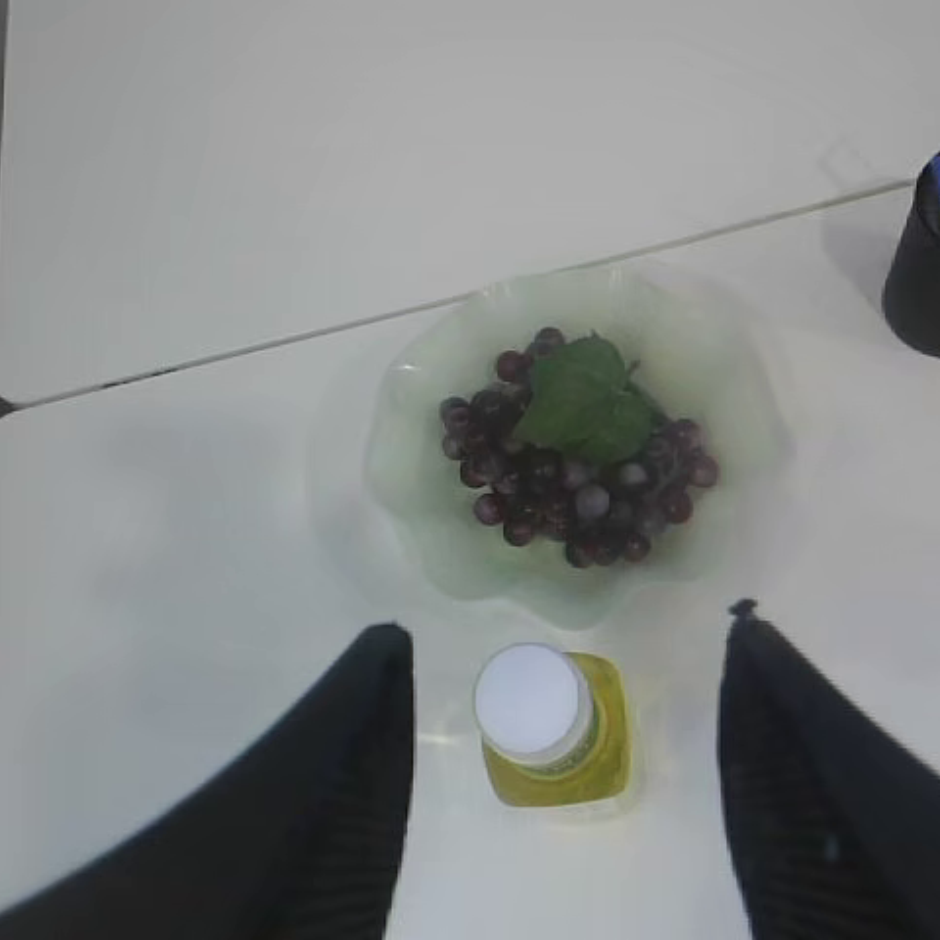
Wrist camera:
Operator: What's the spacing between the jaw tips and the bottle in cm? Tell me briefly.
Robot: 22 cm in a straight line.
